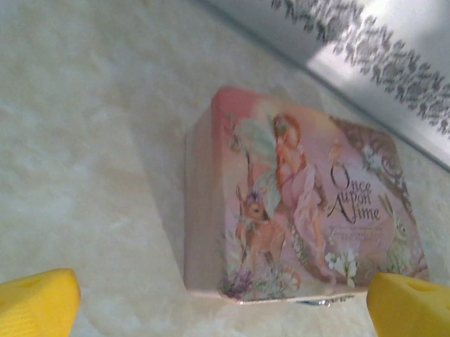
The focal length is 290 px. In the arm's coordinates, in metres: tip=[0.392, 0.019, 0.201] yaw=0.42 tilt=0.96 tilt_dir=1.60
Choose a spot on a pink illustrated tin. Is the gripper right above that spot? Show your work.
Pink illustrated tin: pixel (298, 212)
Going straight down, the gripper lands at: (115, 295)
Offset right in the picture ≈ 0.125 m
Offset up in the picture ≈ 0.068 m
Picture right, in the arm's axes = (cos(yaw), sin(yaw)) = (cos(0.42), sin(0.42)) = (0.913, 0.408)
Picture up, in the arm's axes = (-sin(yaw), cos(yaw)) = (-0.408, 0.913)
Move = offset right · picture right + offset up · picture up = 0.125 · (0.913, 0.408) + 0.068 · (-0.408, 0.913) = (0.086, 0.113) m
Goal = tip + move = (0.392, 0.019) + (0.086, 0.113) = (0.478, 0.132) m
Distance to move = √(0.086² + 0.113²) = 0.142 m
Lined up (within 0.02 m)? 0.142 ≥ 0.02, so no
